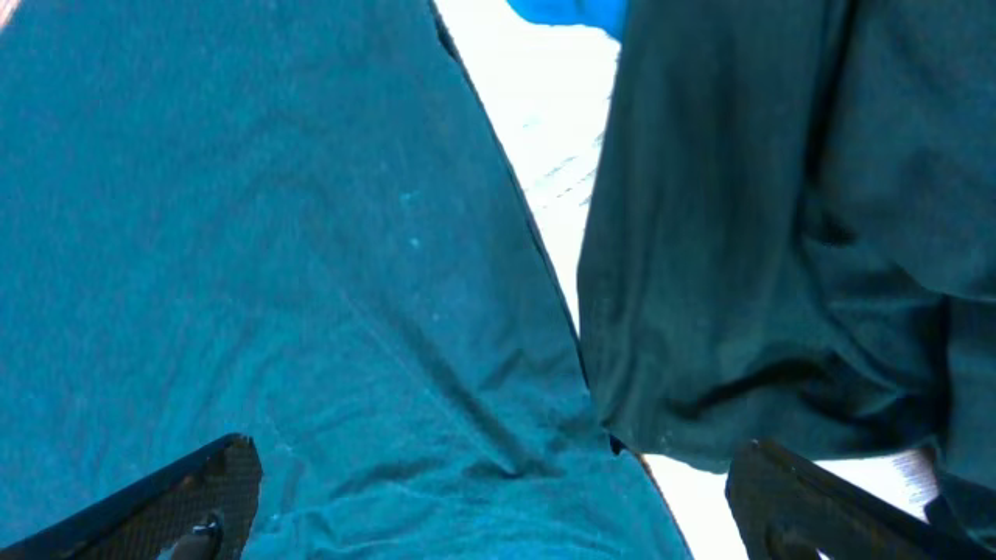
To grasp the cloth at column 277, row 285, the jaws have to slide left.
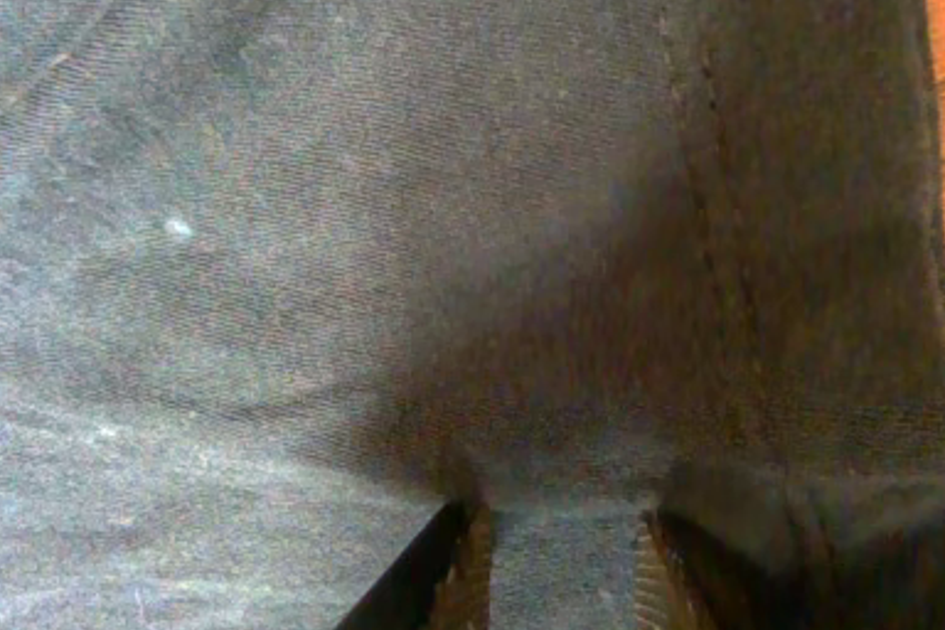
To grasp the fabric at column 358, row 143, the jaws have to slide left.
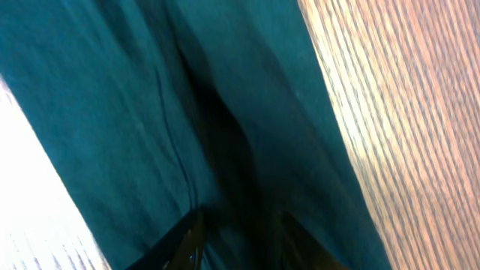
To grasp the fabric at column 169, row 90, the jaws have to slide left.
